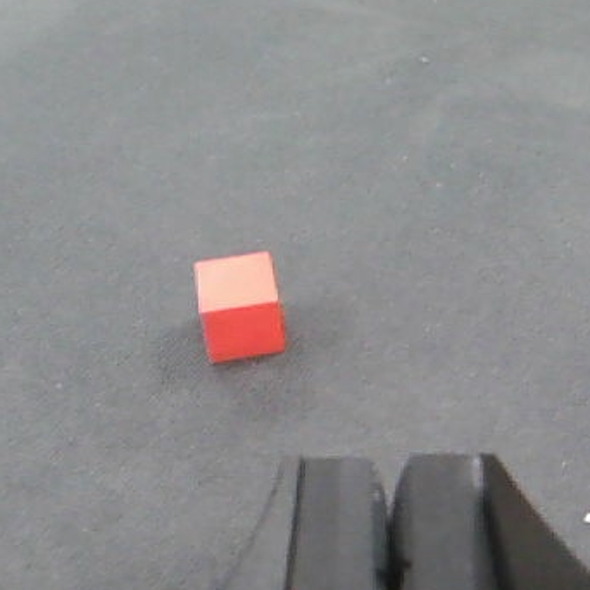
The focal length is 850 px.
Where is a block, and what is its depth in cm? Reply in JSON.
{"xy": [240, 307], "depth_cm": 37.9}
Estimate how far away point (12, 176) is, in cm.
50.4
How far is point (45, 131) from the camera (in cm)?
53.8
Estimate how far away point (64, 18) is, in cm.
64.6
